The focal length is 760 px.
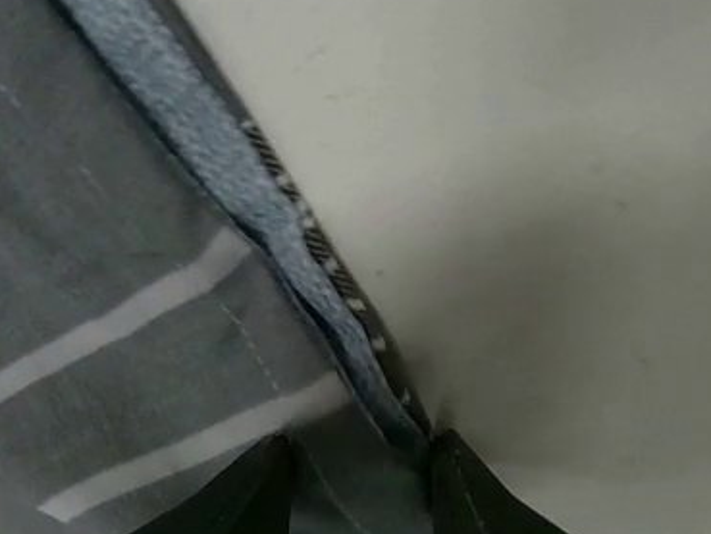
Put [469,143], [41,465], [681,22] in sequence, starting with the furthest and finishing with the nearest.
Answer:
[41,465] → [469,143] → [681,22]

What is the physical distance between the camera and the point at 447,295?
0.402 feet

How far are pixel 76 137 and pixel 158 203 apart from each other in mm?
18

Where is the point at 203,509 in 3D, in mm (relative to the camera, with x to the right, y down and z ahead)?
(-20, 33, 100)

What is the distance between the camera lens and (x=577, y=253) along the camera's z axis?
0.11m

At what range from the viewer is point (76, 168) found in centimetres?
13.7

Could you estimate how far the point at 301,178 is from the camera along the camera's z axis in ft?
0.40

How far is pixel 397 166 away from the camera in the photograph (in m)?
0.11

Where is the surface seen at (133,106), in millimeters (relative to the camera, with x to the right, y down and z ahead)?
(-36, -26, 128)

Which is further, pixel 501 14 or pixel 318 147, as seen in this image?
pixel 318 147

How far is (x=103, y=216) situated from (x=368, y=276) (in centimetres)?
5.0

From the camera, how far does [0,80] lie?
134 millimetres

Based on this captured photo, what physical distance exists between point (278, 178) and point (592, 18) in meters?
0.05

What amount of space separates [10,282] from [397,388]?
84mm

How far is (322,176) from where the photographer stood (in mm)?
120

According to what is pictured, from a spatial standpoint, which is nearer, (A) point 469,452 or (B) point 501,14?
(B) point 501,14

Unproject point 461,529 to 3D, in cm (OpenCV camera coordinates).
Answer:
(1.3, 3.3, 9.2)

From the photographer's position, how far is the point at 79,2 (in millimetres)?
121

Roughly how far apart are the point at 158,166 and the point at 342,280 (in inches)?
1.41

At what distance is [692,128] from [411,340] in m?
0.06

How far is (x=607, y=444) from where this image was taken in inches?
4.91

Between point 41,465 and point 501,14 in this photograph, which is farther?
point 41,465

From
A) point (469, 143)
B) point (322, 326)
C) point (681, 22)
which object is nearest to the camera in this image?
point (681, 22)
